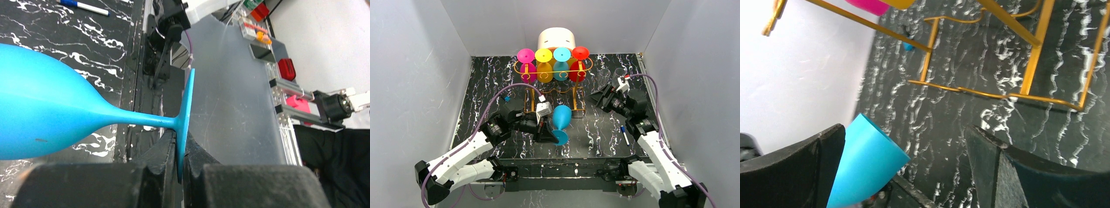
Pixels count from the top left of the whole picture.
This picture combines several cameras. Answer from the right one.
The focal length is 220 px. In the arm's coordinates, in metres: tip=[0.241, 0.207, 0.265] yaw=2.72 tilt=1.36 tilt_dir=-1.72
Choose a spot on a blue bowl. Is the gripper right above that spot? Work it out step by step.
Blue bowl: at (863, 162)
Going straight down, the gripper lands at: (1046, 153)
Gap right in the image ≈ -0.091 m
Gap up in the image ≈ -0.015 m
Image right, in the arm's axes = (cos(yaw), sin(yaw)) = (cos(2.72), sin(2.72)) = (-0.912, 0.409)
Image up, in the arm's axes = (-sin(yaw), cos(yaw)) = (-0.409, -0.912)
Move = gap right × image right + gap up × image up = -0.091 × (-0.912, 0.409) + (-0.015) × (-0.409, -0.912) = (0.089, -0.024) m
New position = tip + move = (0.241, 0.207) + (0.089, -0.024) = (0.330, 0.183) m
Distance to move = √(0.089² + (-0.024)²) = 0.092 m
Lined up (within 0.02 m)? 0.092 ≥ 0.02, so no
